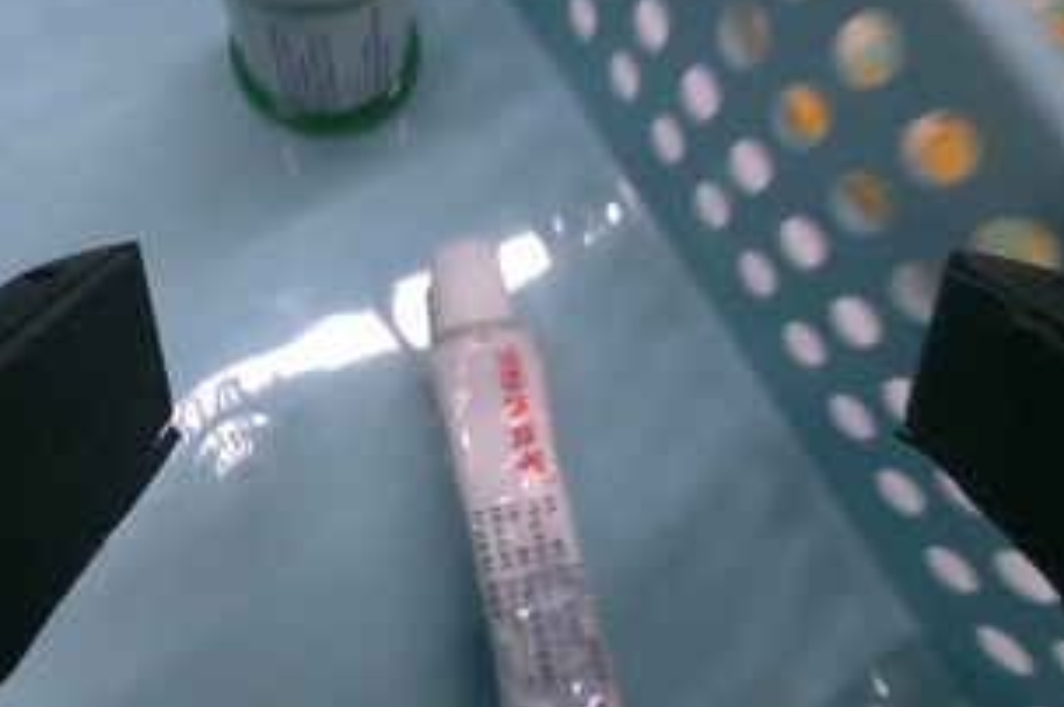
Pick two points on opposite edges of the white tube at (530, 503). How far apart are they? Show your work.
Physical size ≈ 1.6 cm
Edge pixels: (468, 516), (565, 497)
Size in pixels = √((565 - 468)² + (516 - 497)²) = 99 px
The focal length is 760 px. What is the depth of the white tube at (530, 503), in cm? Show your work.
Distance from the camera = focal length × physical size / size in pixels = 760 × 1.6 / 99 = 12.3 cm
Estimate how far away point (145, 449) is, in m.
0.082
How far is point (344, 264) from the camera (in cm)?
15.2
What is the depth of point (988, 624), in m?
0.125
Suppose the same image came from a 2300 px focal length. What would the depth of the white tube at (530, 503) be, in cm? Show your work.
Distance from the camera = focal length × physical size / size in pixels = 2300 × 1.6 / 99 = 37.2 cm
